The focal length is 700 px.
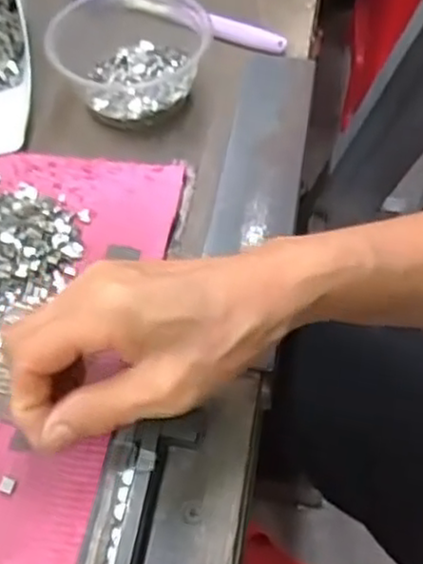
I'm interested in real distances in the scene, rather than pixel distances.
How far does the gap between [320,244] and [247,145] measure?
0.159 meters

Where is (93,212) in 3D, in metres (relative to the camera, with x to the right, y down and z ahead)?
(-0.070, -0.041, 0.414)

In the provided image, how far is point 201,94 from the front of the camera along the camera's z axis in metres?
0.488

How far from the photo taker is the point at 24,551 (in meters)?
0.312

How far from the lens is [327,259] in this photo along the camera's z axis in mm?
302

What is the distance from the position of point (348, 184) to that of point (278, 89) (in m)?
0.572

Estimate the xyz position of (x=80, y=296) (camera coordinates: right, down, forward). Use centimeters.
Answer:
(-5.2, 0.5, 27.9)

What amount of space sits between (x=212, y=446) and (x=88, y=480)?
60 millimetres

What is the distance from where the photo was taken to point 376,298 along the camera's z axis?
31.7 centimetres

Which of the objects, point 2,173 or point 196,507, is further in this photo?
point 2,173

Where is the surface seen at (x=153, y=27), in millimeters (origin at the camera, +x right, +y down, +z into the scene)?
(-42, -186, 500)

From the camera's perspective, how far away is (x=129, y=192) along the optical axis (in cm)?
42.5

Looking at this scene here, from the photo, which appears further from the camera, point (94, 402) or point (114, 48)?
point (114, 48)

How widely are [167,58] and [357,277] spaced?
0.256 metres

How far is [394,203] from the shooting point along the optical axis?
1108 mm

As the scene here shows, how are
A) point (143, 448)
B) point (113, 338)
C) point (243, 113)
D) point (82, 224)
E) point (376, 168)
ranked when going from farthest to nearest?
point (376, 168) > point (243, 113) > point (82, 224) > point (143, 448) > point (113, 338)

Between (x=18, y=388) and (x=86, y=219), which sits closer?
(x=18, y=388)

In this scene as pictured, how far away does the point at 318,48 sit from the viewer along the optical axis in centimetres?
147.0

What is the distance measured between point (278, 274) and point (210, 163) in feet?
0.558

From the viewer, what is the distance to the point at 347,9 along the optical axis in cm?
160.5

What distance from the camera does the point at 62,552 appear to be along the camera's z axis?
312 mm

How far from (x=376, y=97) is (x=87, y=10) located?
52.5 cm

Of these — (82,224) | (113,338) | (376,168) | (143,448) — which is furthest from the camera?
(376,168)
